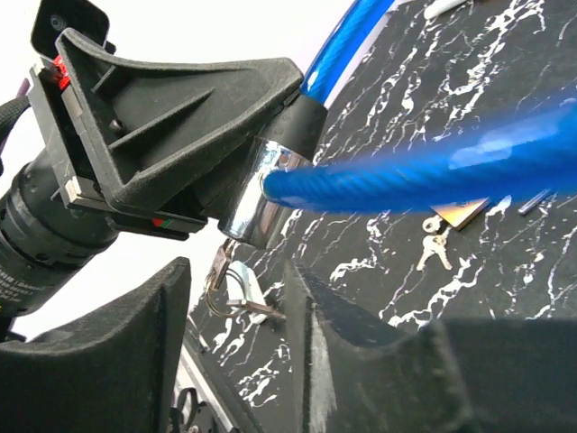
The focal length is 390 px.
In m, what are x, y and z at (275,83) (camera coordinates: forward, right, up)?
(0.143, -0.005, 0.049)

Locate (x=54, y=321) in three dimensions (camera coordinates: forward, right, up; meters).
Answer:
(0.600, -0.380, -0.171)

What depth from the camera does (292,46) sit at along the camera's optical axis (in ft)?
2.36

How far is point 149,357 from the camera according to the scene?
3.17 inches

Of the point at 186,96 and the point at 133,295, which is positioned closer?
the point at 133,295

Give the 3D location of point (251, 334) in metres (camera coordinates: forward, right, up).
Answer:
(0.550, -0.054, -0.167)

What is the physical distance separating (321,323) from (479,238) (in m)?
0.37

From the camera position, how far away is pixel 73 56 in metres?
0.17

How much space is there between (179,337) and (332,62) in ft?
0.35

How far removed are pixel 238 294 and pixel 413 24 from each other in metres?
0.54

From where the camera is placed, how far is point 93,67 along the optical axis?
174 mm

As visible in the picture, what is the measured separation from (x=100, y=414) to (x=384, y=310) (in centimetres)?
40.3

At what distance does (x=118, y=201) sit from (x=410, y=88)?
555 millimetres

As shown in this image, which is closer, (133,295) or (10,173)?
(133,295)

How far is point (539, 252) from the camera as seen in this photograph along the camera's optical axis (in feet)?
1.19

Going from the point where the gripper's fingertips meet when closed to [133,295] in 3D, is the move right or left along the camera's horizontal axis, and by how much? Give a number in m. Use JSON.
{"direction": "left", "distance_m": 0.019}

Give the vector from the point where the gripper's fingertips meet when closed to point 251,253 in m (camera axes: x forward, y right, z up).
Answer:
(0.503, -0.042, -0.043)

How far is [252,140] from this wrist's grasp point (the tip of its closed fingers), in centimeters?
5.2

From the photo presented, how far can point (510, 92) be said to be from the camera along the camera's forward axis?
18.81 inches

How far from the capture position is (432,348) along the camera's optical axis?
3.4 cm

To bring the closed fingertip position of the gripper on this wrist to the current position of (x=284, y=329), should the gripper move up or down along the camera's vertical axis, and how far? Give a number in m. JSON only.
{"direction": "down", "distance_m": 0.130}

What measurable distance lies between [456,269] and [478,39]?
0.35m

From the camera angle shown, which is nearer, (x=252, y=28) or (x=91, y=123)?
(x=91, y=123)

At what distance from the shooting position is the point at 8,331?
21.7 centimetres

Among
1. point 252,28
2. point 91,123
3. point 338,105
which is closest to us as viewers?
point 91,123

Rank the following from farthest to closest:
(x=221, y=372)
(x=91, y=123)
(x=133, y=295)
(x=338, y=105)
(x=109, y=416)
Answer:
(x=338, y=105) → (x=221, y=372) → (x=91, y=123) → (x=133, y=295) → (x=109, y=416)

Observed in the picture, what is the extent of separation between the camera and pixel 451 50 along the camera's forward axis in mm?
590
